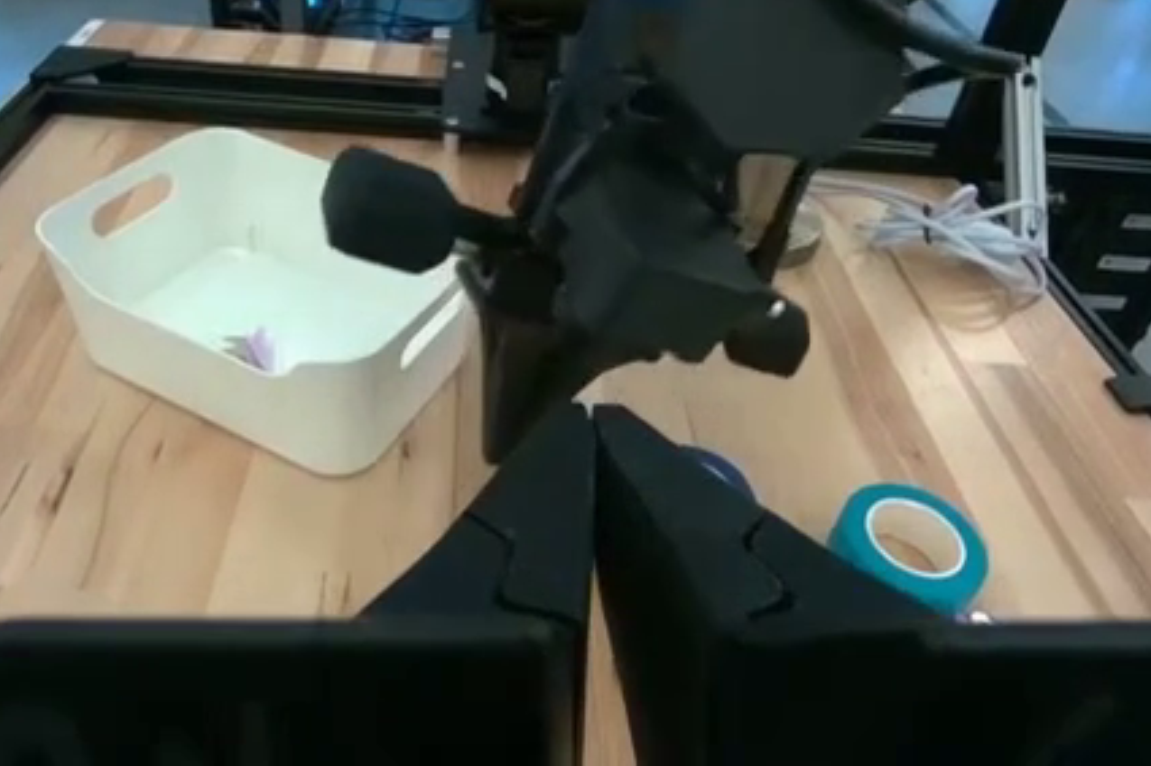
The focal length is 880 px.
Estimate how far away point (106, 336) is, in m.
0.432
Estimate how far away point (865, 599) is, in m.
0.061
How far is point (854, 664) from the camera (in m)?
0.043
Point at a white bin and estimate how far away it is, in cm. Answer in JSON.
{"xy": [215, 269], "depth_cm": 52.6}
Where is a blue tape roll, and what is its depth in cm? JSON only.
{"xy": [895, 510], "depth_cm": 39.9}
